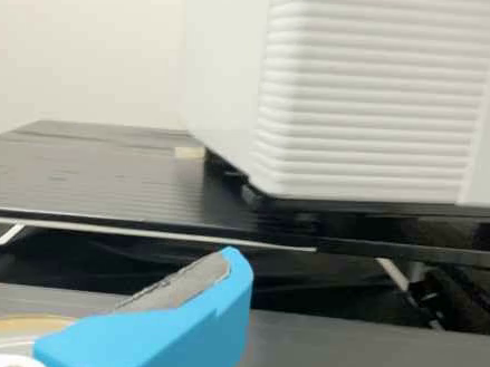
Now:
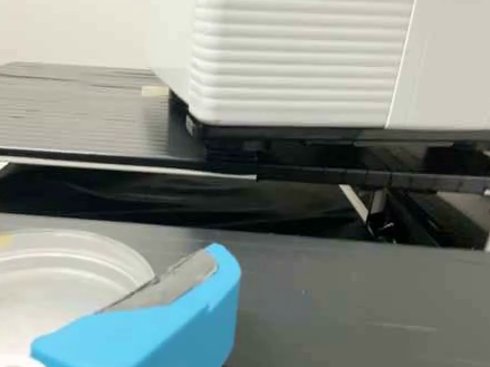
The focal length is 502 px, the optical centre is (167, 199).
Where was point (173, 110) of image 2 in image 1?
[213, 175]
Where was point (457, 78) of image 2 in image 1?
out of view
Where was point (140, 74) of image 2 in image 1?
[170, 134]
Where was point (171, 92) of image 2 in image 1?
[210, 155]
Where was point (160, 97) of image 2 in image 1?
[194, 159]
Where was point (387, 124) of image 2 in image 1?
[459, 201]
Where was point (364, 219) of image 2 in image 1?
[404, 288]
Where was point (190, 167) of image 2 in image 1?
[243, 238]
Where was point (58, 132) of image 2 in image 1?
[104, 197]
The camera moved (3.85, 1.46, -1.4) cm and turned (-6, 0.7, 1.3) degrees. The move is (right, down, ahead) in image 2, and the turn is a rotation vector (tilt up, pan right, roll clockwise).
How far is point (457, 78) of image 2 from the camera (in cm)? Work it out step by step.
Same point in image 1: out of view, so can't triangulate
Depth by eye ≈ 35.5 cm
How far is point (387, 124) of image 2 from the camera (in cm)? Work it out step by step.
Same point in image 1: (459, 201)
Lens distortion: small
With the camera's turn undone = (459, 201) rotated by (6, -0.7, -1.3) degrees = (452, 142)
Shift in x = 452 − 387 = 65 px
Pixels from centre = 452 − 167 = 285 px
Depth = (focal length × move right − pixels from centre × move ahead) / shift = (502 × 3.85 − 285 × (-1.4)) / 65 = (1932.7 − (-399)) / 65 = 2331.7 / 65 = 35.9 cm
